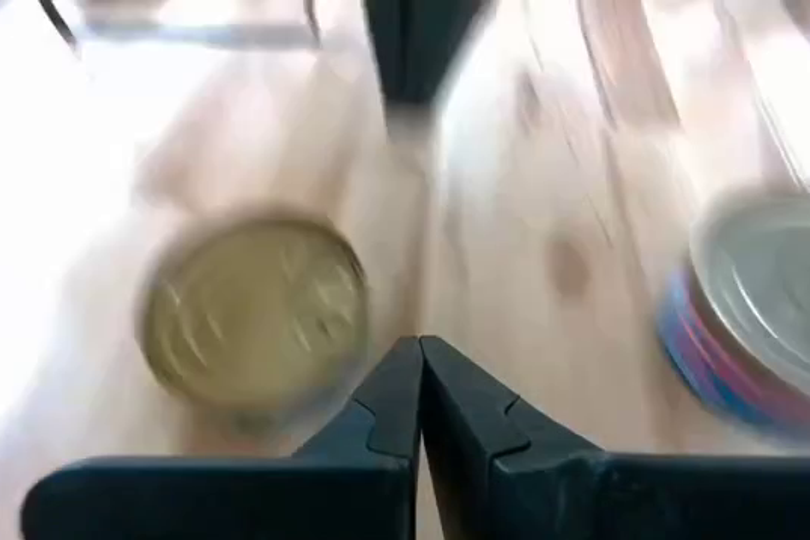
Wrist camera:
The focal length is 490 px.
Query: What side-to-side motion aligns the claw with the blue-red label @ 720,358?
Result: 0.103 m to the right, roughly.
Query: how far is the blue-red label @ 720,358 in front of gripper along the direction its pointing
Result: 0.046 m more.
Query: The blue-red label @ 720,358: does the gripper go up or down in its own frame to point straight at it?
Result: Go down.
